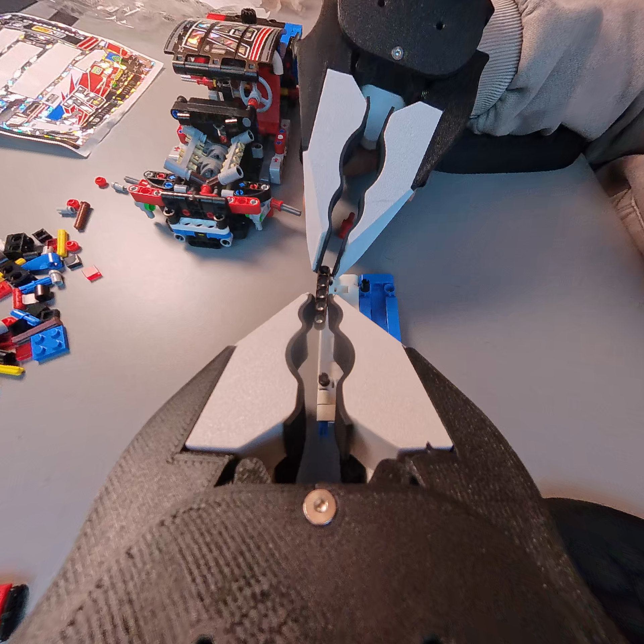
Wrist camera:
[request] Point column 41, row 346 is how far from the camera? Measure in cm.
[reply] 15.3 cm
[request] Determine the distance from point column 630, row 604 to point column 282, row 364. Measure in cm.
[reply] 17.1 cm
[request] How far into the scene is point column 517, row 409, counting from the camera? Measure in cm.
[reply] 16.0 cm
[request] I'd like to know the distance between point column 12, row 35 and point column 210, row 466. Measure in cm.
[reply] 46.0 cm
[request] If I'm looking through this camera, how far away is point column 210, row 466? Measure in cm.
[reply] 6.0 cm
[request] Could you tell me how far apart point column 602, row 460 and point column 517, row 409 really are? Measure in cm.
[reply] 4.9 cm
